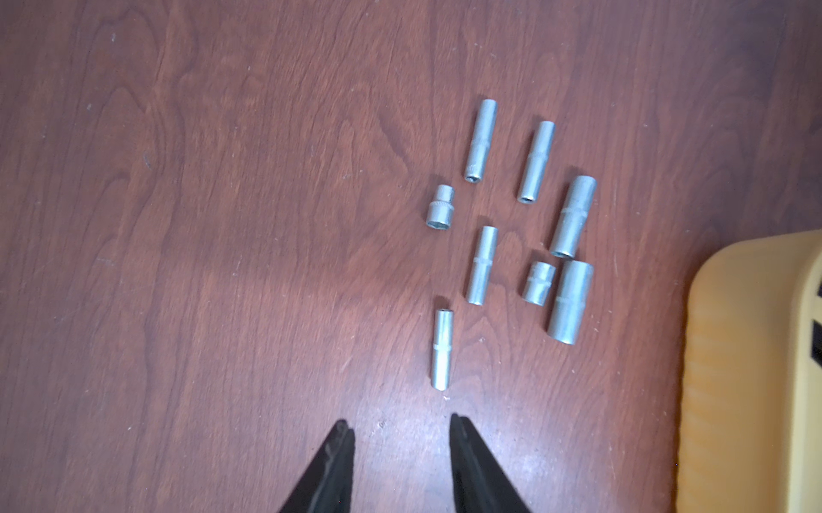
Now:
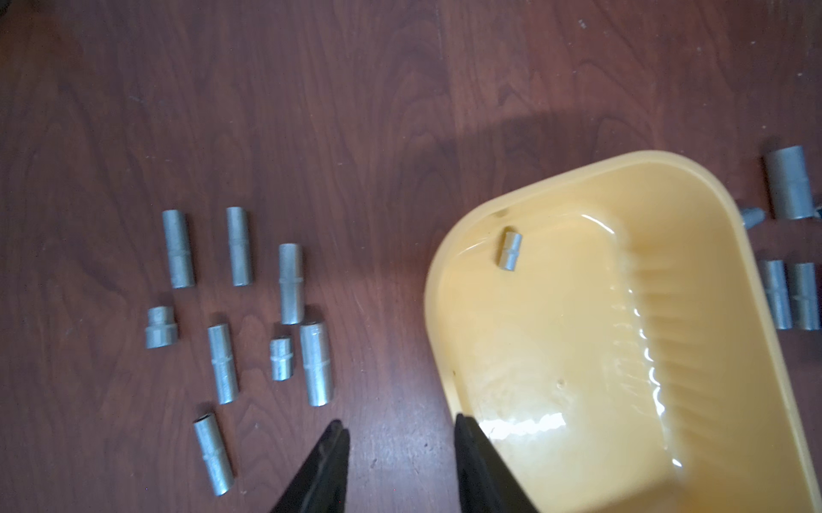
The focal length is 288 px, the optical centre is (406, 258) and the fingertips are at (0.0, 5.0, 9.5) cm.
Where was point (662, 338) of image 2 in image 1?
out of view
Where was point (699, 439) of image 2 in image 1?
out of view
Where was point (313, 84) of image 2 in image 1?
[647, 40]
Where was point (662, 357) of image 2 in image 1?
out of view
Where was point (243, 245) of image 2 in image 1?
[544, 161]
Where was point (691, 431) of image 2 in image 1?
out of view
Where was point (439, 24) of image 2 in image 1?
[781, 33]
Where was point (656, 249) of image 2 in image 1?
out of view
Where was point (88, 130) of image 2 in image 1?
out of view
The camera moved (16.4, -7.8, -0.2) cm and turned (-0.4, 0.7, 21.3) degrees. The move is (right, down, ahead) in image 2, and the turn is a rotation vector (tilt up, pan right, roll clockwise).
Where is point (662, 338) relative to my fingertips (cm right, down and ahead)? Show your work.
In image 1: out of view, so can't triangulate
Estimated depth ~ 20.0 cm
Right of the camera ~ 17.8 cm
Down from the camera ~ 5.2 cm
From the fingertips = (right, down, depth) - fingertips = (17.8, 5.2, 20.0) - (0.0, 5.0, 9.5) = (17.8, 0.2, 10.5) cm
Between the fingers? no
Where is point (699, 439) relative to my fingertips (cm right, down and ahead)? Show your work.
In image 1: out of view, so can't triangulate
Estimated depth ~ 19.3 cm
Right of the camera ~ 19.7 cm
Down from the camera ~ 11.4 cm
From the fingertips = (right, down, depth) - fingertips = (19.7, 11.4, 19.3) - (0.0, 5.0, 9.5) = (19.7, 6.4, 9.8) cm
Between the fingers? no
